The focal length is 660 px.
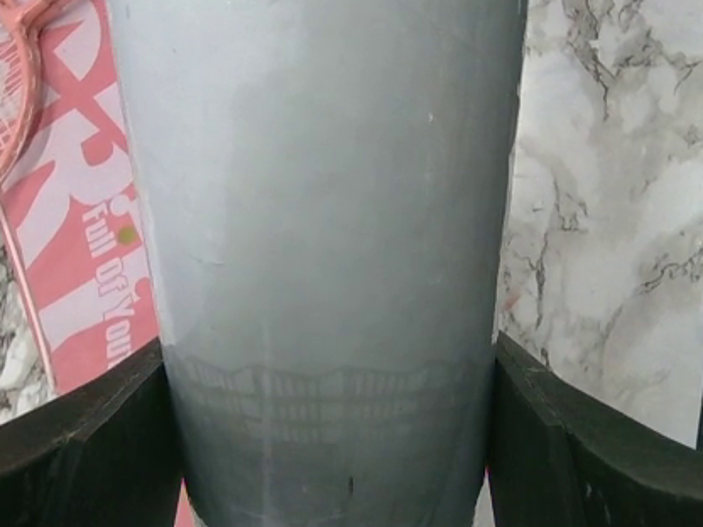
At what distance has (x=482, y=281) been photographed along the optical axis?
0.337 ft

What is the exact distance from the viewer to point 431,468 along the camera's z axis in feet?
0.353

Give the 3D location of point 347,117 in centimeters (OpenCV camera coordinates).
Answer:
(0.0, -1.8, 8.2)

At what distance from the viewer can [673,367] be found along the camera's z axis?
296 mm

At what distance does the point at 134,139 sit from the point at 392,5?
42 millimetres

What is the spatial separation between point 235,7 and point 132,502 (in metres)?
0.076

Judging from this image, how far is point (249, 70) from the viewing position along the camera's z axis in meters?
0.080

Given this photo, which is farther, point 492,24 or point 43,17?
point 43,17

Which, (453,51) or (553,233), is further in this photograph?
(553,233)

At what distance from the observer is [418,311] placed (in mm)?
94

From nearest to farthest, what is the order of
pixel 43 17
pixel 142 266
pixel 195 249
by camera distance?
pixel 195 249 < pixel 142 266 < pixel 43 17

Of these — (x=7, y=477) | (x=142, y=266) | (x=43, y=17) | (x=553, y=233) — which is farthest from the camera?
(x=43, y=17)

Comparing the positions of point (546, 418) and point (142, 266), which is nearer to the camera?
point (546, 418)

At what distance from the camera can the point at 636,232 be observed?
31.5 centimetres

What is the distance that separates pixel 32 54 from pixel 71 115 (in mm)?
52

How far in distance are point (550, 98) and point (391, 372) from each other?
0.287 meters

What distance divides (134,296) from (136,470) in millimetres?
274

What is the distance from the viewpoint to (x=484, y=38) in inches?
3.36

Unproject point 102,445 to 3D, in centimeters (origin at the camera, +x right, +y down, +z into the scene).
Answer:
(-3.5, 2.6, 9.4)

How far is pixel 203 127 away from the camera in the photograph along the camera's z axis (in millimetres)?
85

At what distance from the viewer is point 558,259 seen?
1.058 feet

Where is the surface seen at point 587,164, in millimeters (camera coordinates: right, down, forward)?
(119, -50, 331)

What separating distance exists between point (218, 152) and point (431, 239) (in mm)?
31
